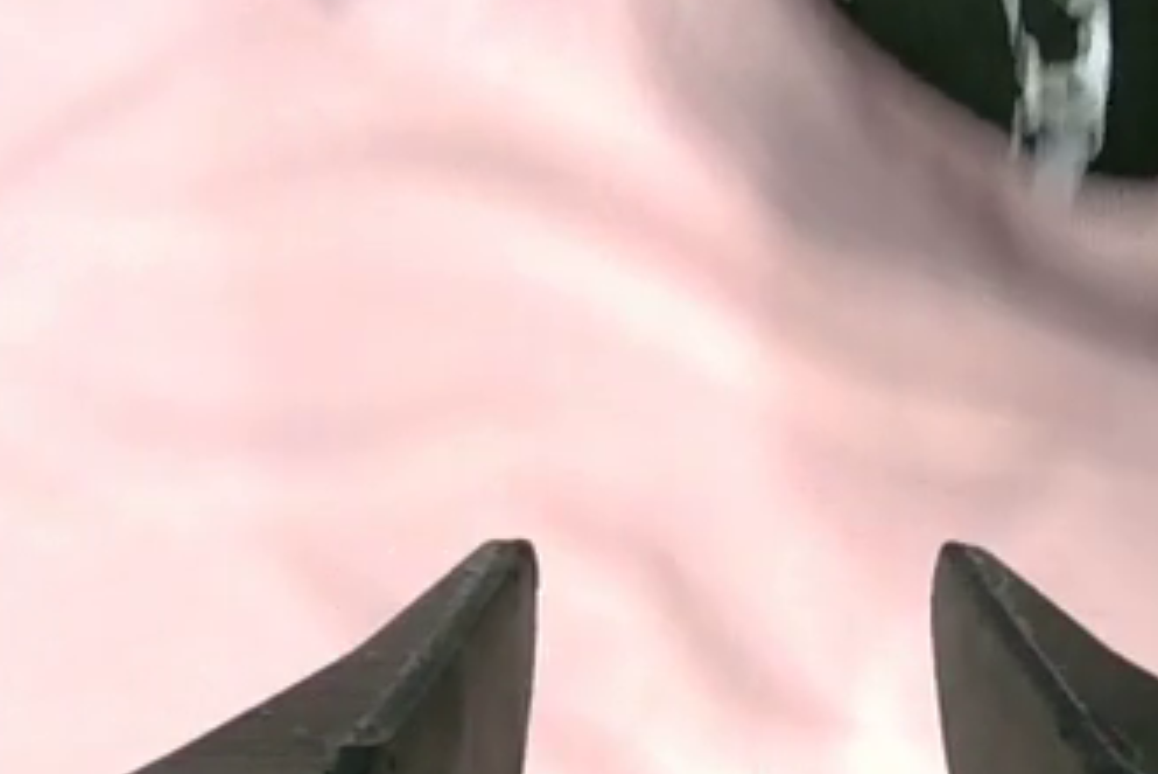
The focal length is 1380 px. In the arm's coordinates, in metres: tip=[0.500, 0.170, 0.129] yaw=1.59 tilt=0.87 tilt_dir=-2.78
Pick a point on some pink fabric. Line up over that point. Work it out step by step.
Pink fabric: pixel (138, 264)
Spot straight below the gripper: (968, 463)
Gap right in the picture ≈ -0.197 m
Gap up in the picture ≈ 0.042 m
Picture right, in the arm's axes = (cos(yaw), sin(yaw)) = (cos(1.59), sin(1.59)) = (-0.019, 1.000)
Picture up, in the arm's axes = (-sin(yaw), cos(yaw)) = (-1.000, -0.019)
Move = gap right × picture right + gap up × picture up = -0.197 × (-0.019, 1.000) + 0.042 × (-1.000, -0.019) = (-0.038, -0.198) m
Goal = tip + move = (0.500, 0.170) + (-0.038, -0.198) = (0.462, -0.028) m
Distance to move = √((-0.038)² + (-0.198)²) = 0.202 m
Lined up before moving (within 0.02 m)? 0.202 ≥ 0.02, so no
